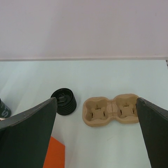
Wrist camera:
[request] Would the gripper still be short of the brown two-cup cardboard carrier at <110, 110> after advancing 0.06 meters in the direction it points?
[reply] yes
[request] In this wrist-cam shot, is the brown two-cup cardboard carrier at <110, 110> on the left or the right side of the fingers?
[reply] right
